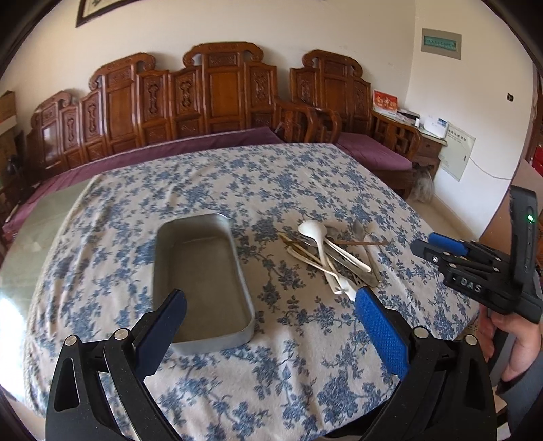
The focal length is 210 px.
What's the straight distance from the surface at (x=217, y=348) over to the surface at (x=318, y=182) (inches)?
18.7
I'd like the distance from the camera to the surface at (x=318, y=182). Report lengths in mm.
553
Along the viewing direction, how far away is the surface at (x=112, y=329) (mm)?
221
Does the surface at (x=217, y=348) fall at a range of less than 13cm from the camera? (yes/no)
No.
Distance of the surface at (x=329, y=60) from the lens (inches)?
43.7
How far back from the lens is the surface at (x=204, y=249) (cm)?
35.0
